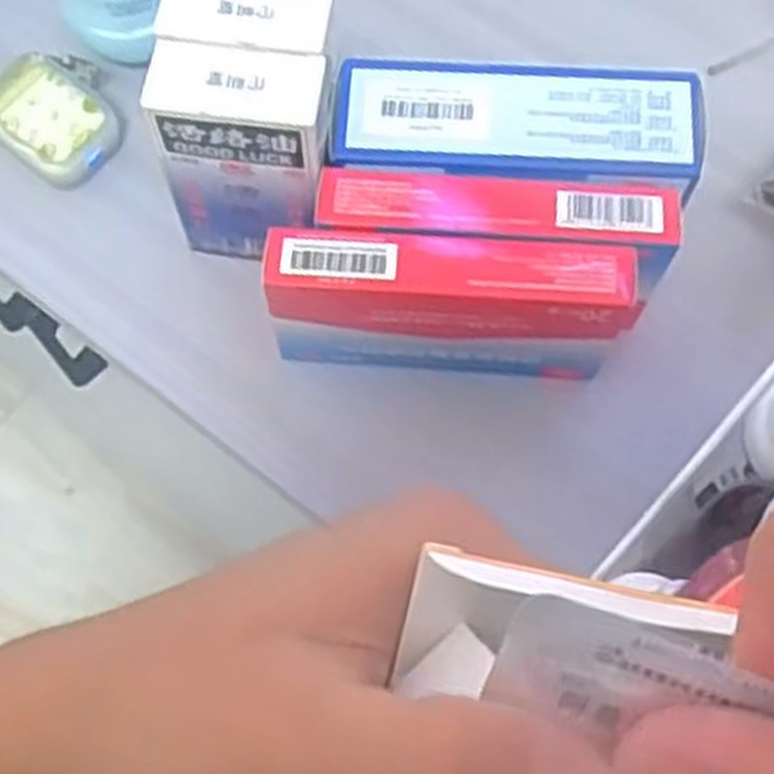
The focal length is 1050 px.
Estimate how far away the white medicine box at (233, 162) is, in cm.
44.7
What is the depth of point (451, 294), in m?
0.425
